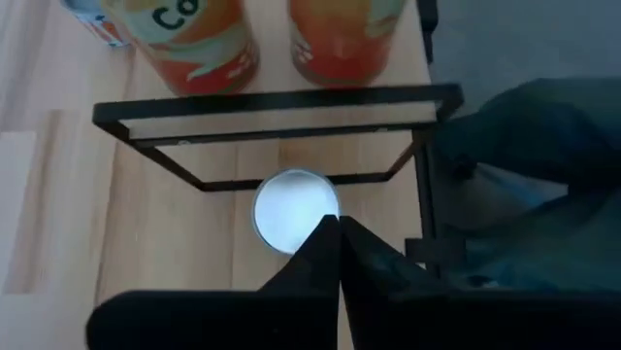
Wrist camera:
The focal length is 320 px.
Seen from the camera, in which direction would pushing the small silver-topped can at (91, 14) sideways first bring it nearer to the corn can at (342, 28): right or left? Right
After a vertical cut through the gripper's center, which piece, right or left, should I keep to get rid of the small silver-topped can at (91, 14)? Right
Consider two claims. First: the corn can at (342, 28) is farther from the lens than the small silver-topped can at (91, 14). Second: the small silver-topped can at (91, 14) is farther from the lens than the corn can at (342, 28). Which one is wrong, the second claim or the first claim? The first claim
